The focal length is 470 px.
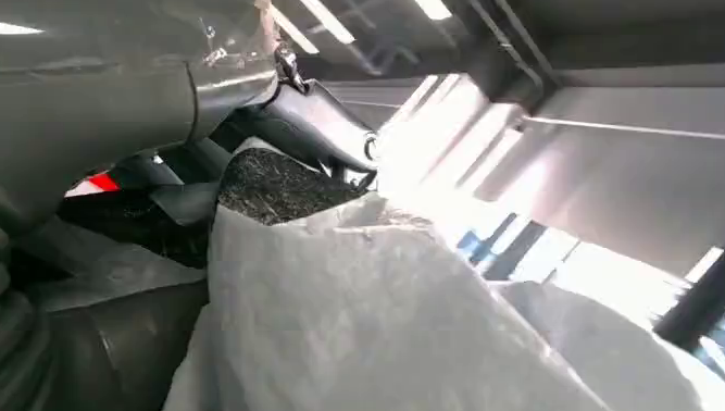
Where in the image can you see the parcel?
[438,368]

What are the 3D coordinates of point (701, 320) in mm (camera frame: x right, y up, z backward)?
(1492, -507, -2079)

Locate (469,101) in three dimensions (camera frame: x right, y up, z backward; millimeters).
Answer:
(790, 773, -3557)

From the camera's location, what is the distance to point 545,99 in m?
3.341

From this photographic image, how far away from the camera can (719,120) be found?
7.588 ft

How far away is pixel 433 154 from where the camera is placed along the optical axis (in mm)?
3632

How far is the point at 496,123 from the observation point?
11.185 ft

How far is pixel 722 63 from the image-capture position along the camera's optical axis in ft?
7.574

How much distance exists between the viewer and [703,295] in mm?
2078

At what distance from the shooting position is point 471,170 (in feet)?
11.184

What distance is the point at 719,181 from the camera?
7.337 feet
